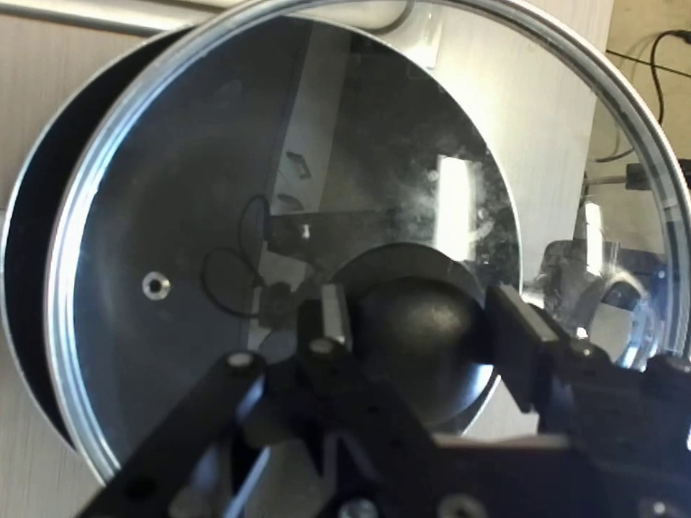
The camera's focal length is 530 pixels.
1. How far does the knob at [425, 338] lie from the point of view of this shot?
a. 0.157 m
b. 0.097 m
a
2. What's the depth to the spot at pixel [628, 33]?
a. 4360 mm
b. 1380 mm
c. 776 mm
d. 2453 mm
b
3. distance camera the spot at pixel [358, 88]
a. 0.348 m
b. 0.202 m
b
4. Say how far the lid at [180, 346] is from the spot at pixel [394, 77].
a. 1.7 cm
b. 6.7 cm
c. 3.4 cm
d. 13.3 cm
d
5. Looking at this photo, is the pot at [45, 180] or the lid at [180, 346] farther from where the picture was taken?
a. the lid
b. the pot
b
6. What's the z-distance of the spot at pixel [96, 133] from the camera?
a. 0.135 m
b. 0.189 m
b
